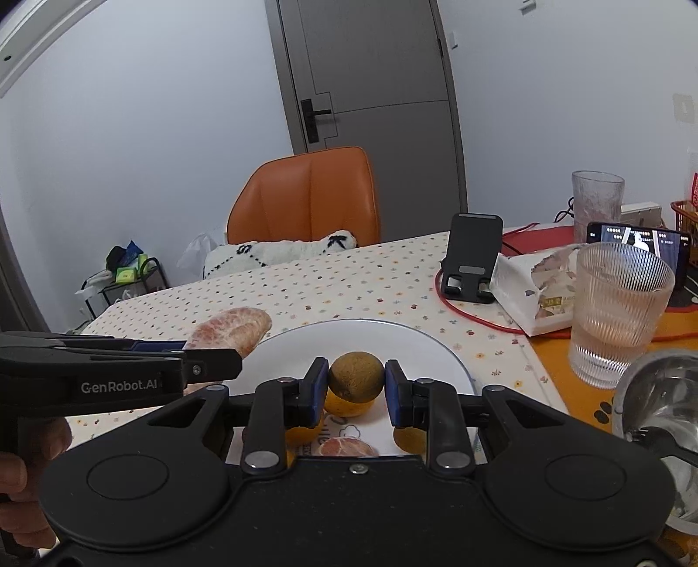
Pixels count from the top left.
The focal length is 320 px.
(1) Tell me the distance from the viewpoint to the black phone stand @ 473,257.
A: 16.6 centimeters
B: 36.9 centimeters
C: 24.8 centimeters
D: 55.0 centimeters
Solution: B: 36.9 centimeters
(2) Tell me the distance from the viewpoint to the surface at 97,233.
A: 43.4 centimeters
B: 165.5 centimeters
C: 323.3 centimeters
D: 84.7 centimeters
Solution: B: 165.5 centimeters
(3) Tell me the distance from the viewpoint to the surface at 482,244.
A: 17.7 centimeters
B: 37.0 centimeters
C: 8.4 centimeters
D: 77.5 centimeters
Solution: B: 37.0 centimeters
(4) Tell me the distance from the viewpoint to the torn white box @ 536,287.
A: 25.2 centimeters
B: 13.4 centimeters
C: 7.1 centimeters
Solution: A: 25.2 centimeters
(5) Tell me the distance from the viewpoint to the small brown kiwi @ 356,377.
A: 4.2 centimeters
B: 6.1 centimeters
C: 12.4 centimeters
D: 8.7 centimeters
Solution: C: 12.4 centimeters
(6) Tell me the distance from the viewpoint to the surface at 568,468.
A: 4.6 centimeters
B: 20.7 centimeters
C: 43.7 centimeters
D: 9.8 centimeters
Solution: A: 4.6 centimeters
